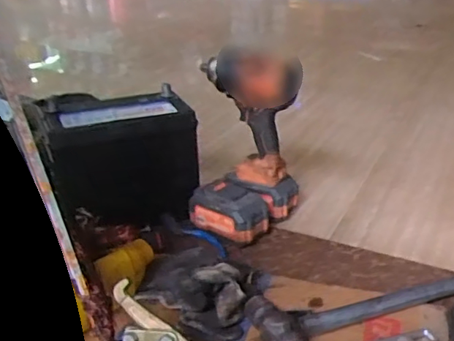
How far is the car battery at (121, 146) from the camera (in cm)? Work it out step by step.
Edges: (28, 121), (198, 121)
Actual size ≈ 28.9 cm
Apparent size = 198 − 28 = 170 px
Focal length ≈ 530 px
Distance from the camera = focal length × actual size ÷ apparent size = 530 × 28.9 ÷ 170 = 90.1 cm
